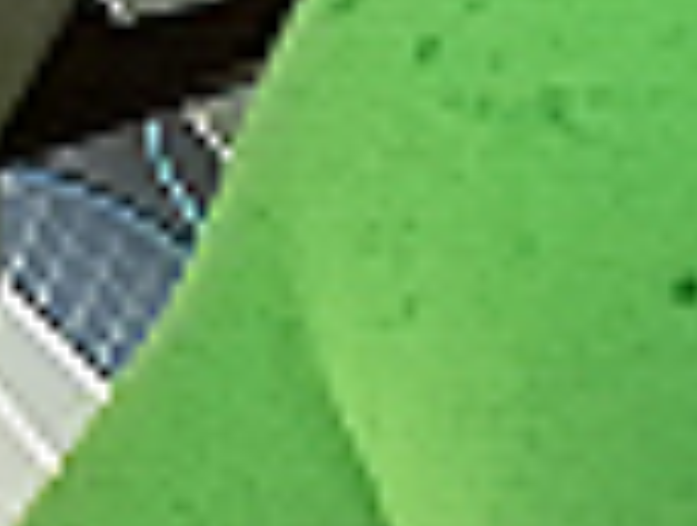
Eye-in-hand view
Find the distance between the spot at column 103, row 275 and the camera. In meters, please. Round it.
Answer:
1.10
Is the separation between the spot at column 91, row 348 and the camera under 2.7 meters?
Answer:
yes
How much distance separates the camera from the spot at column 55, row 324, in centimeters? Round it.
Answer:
114
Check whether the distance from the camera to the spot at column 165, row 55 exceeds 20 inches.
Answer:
no
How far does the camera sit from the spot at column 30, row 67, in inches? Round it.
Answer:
7
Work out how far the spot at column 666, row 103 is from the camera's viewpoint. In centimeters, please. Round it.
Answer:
6
